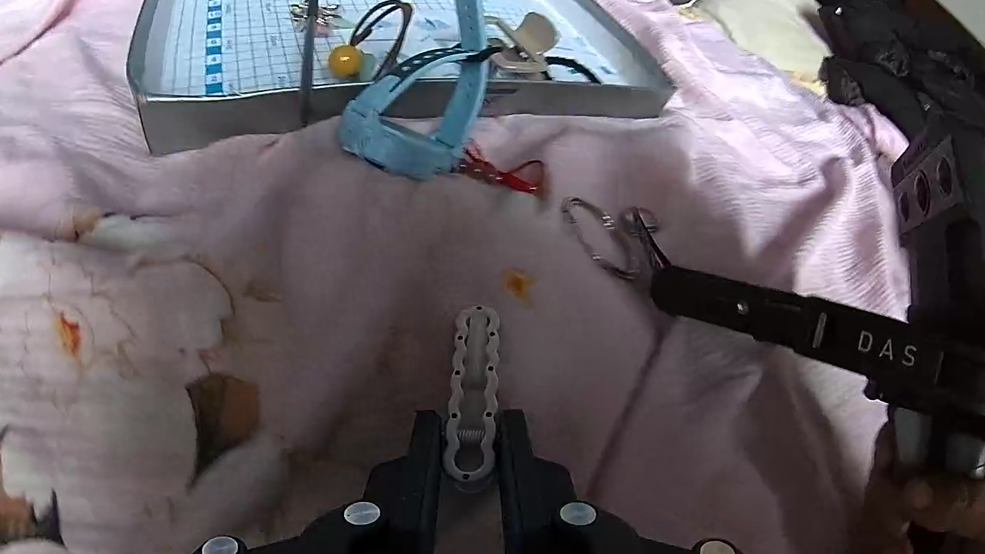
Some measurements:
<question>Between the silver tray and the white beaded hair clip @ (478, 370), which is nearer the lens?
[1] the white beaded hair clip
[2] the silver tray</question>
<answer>1</answer>
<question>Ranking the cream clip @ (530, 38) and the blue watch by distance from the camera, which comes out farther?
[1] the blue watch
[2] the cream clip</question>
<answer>2</answer>
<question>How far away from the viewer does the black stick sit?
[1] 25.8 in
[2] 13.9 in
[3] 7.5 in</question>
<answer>3</answer>
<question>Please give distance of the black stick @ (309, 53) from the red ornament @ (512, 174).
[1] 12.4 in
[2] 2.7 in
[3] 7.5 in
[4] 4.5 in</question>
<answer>4</answer>
